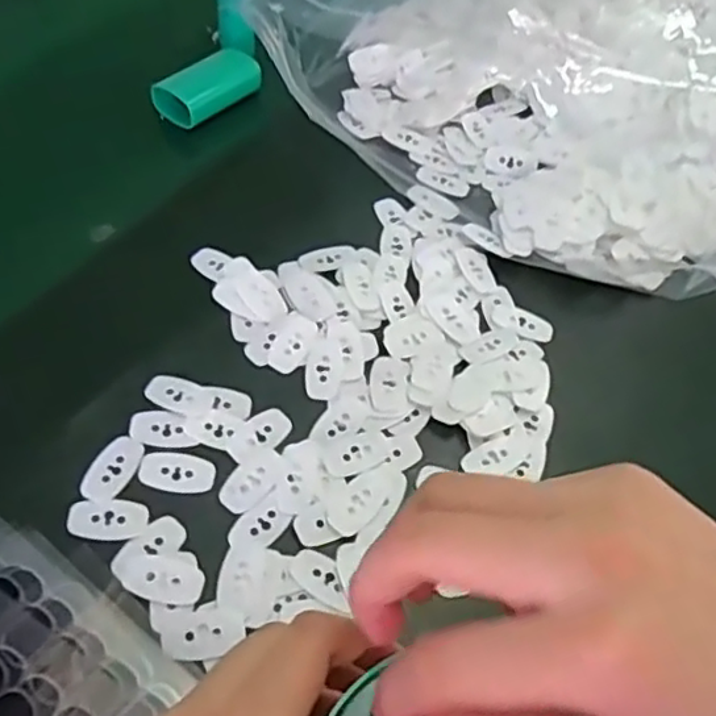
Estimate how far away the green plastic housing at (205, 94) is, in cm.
48.0
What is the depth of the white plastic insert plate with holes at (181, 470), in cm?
31.7
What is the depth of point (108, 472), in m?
0.311
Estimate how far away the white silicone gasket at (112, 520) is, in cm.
30.2
